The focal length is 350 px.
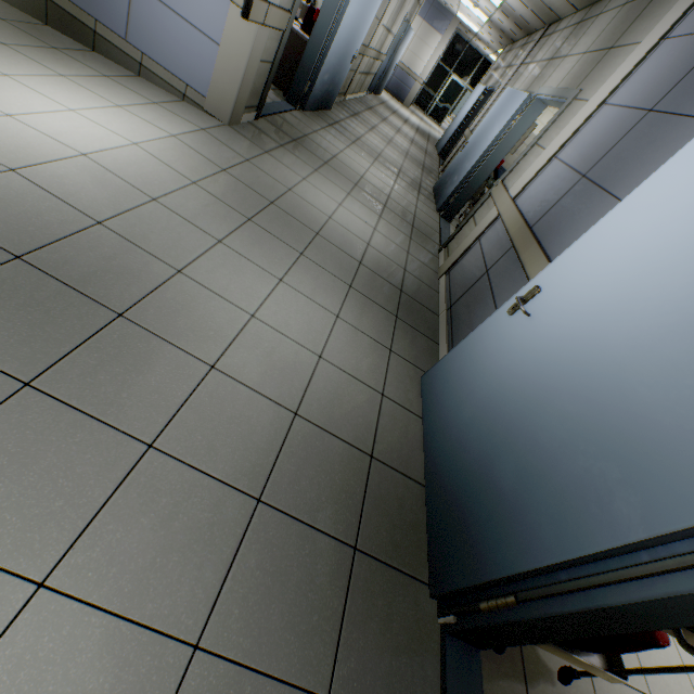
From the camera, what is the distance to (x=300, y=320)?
240 cm

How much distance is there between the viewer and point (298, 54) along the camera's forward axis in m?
5.42

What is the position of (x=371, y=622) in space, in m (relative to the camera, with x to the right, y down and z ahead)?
(0.10, 1.14, 1.43)

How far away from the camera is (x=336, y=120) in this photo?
22.1 feet

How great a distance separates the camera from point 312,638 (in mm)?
1291

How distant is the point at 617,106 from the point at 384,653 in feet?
13.0

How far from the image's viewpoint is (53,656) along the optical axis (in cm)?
95

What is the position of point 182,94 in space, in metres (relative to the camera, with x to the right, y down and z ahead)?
(-1.78, -2.73, 3.75)

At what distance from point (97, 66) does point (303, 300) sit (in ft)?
11.0

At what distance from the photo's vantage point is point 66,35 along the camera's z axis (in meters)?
3.64

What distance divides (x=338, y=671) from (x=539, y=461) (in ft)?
3.62

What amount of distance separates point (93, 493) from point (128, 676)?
550 mm

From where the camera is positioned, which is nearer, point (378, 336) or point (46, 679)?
point (46, 679)

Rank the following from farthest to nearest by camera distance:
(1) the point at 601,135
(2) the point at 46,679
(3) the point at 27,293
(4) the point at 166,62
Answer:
(4) the point at 166,62
(1) the point at 601,135
(3) the point at 27,293
(2) the point at 46,679

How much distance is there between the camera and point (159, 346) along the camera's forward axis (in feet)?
5.62

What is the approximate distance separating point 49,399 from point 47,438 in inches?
6.4

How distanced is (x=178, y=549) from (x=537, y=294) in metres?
2.08

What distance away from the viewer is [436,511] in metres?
1.82

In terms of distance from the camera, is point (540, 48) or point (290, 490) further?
point (540, 48)

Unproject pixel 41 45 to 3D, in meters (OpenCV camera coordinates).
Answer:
(-2.84, -2.81, 3.23)

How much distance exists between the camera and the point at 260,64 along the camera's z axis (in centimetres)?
377

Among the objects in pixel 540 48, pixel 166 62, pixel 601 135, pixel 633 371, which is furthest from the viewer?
pixel 540 48

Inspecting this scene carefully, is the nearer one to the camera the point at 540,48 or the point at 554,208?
the point at 554,208
